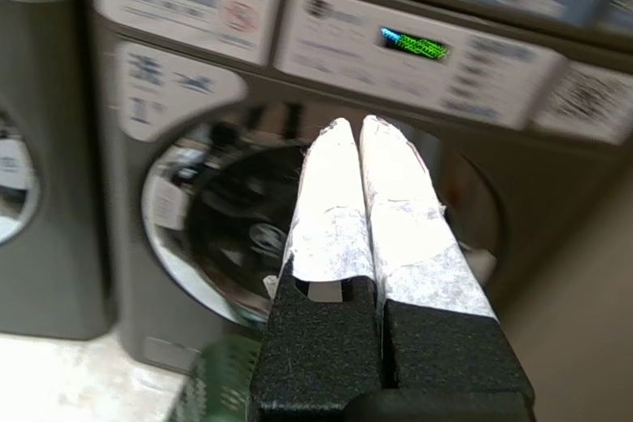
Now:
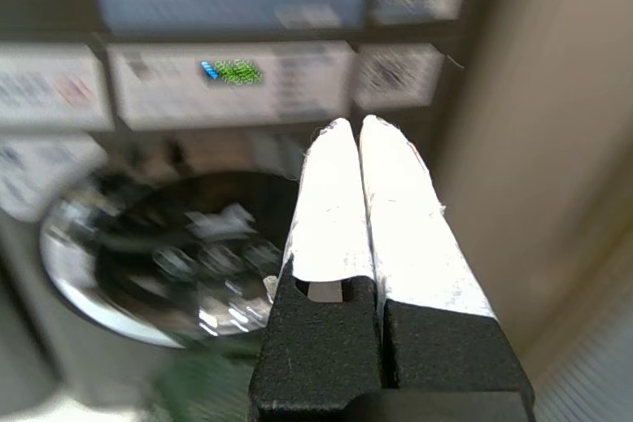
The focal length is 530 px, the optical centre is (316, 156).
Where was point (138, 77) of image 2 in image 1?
[313, 14]
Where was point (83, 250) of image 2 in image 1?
[182, 193]
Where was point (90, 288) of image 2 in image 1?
[175, 235]
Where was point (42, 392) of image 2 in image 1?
[95, 326]
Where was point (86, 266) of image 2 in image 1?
[180, 210]
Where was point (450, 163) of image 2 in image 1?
[614, 216]
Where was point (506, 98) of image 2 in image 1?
out of view
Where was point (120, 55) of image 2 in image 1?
out of view
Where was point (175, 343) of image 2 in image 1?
[232, 318]
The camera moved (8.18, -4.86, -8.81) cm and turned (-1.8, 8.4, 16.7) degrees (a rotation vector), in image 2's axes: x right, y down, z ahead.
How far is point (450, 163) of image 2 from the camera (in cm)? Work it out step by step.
In image 1: (614, 216)
Lens distortion: small
With the camera's turn undone = (614, 216) rotated by (1.8, -8.4, -16.7) degrees = (522, 125)
Parallax in x = 522 − 450 = 72 px
Pixels from centre = 522 − 316 = 206 px
Depth = (focal length × move right − pixels from centre × move ahead) ÷ parallax = (530 × 8.18 − 206 × (-8.81)) ÷ 72 = (4335.4 − (-1814.86)) ÷ 72 = 6150.26 ÷ 72 = 85.4 cm
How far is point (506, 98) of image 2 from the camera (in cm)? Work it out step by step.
In image 1: out of view, so can't triangulate
Estimated depth ≈ 74.4 cm
